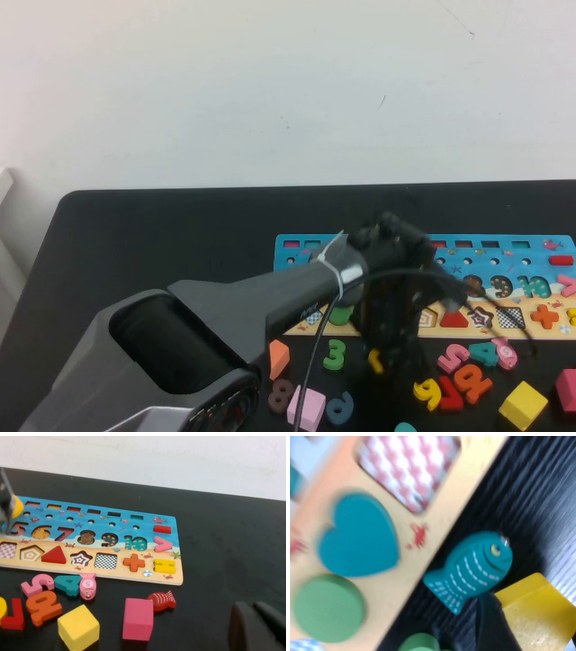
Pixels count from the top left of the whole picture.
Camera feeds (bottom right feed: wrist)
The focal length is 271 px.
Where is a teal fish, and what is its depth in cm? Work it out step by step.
Pixel: (473, 570)
Edge pixels: (439, 599), (506, 538)
Size in the image = sqrt((506 - 439)^2 + (599 - 538)^2) = 91 px
Actual size ≈ 4.3 cm
Distance from the camera = focal length * actual size / size in the image = 271 * 4.3 / 91 = 12.8 cm
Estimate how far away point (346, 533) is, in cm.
11.6
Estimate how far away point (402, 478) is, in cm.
11.4
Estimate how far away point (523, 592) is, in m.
0.11
